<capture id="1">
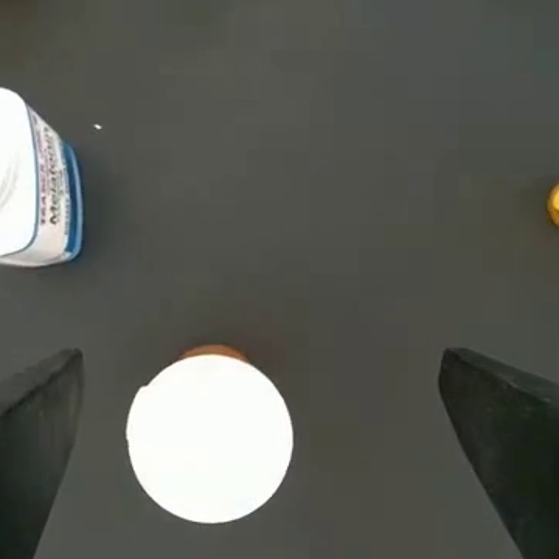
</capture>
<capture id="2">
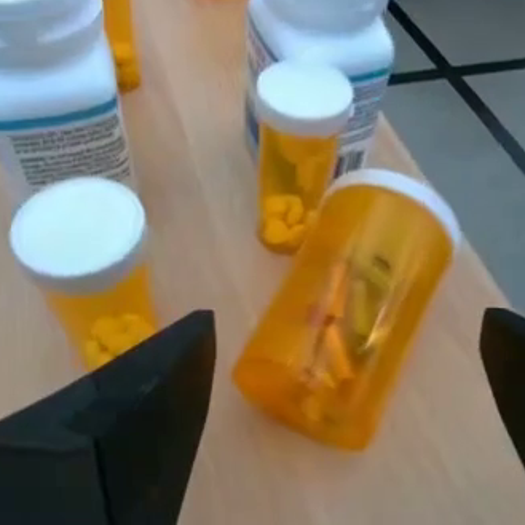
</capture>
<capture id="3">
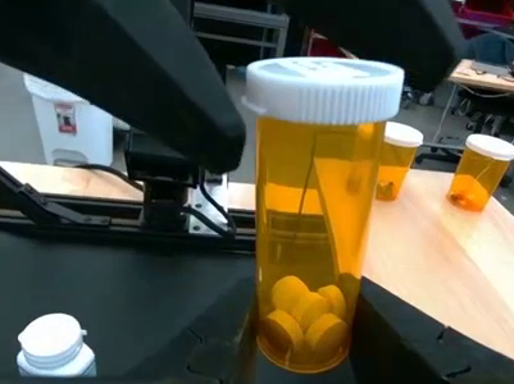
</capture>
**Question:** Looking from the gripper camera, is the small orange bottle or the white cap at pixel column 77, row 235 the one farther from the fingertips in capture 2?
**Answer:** white cap

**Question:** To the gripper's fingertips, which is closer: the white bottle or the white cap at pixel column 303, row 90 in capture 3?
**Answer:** white cap

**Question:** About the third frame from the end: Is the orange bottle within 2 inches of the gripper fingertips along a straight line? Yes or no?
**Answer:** Yes.

